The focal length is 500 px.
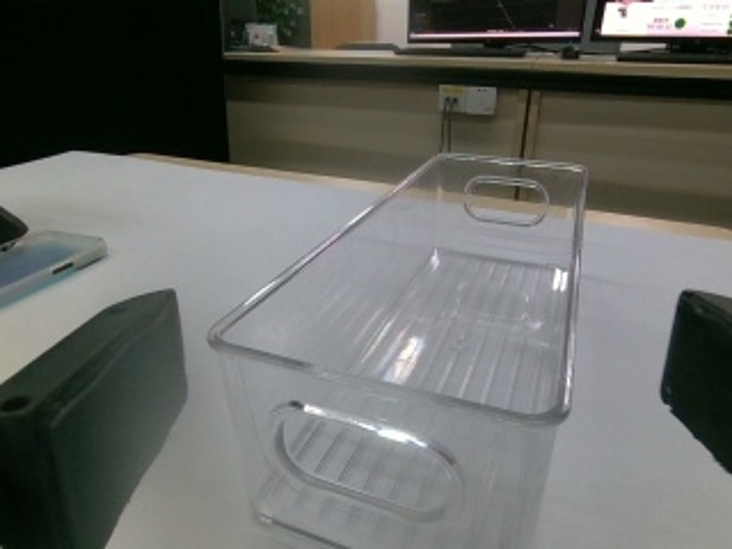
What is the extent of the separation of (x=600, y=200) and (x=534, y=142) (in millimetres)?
261

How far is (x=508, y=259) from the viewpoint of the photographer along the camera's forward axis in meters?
0.354

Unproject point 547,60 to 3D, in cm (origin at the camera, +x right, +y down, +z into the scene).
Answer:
(50.1, -58.9, 135.0)

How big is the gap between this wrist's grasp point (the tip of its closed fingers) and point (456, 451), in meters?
0.042

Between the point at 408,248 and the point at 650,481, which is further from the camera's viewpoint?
the point at 408,248

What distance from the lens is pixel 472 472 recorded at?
0.126m

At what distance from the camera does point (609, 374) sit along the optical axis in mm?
241

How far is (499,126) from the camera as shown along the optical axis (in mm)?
1474

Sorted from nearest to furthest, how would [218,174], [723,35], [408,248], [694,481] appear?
1. [694,481]
2. [408,248]
3. [218,174]
4. [723,35]

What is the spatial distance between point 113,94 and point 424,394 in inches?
57.53

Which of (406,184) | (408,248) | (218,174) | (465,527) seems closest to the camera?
(465,527)

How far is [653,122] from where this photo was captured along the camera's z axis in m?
1.321

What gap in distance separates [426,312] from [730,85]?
119.4 cm

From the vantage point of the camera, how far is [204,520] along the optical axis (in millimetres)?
174

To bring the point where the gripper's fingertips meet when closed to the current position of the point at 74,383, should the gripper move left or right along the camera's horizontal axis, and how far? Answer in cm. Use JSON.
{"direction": "left", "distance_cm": 4.7}

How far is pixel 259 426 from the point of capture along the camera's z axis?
0.500ft

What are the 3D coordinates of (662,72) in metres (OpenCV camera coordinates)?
(0.705, -0.482, 1.159)

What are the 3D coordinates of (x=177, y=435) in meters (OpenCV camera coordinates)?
(-0.079, 0.068, 0.210)

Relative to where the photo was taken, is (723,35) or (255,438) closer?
(255,438)

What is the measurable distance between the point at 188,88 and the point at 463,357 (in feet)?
4.521

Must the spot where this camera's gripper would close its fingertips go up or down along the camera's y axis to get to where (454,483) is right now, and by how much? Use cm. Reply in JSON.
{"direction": "down", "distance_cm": 4.7}

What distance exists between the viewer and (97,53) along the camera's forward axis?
1255 millimetres

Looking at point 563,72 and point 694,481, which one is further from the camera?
point 563,72

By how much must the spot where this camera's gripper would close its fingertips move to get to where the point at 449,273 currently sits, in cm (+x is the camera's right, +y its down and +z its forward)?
(4.6, -0.7, 22.9)

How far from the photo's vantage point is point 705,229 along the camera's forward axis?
1.551ft

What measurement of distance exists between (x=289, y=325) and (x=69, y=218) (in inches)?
14.16

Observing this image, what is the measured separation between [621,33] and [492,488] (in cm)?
177.7
